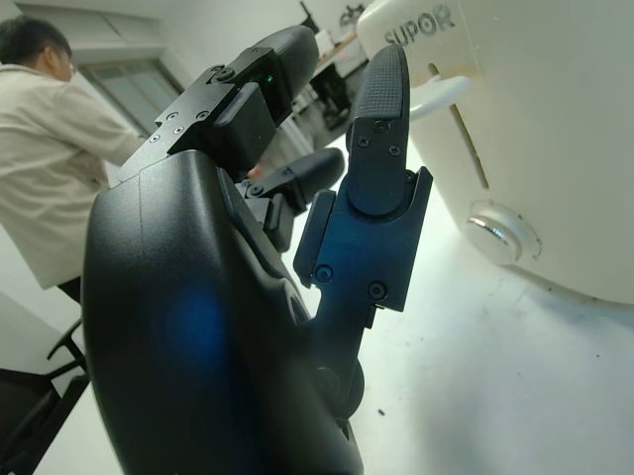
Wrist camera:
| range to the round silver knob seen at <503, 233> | 148 mm |
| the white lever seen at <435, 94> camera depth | 112 mm |
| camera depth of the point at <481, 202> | 161 mm |
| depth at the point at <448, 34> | 105 mm |
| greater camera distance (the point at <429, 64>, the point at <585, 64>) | the point at <429, 64> |
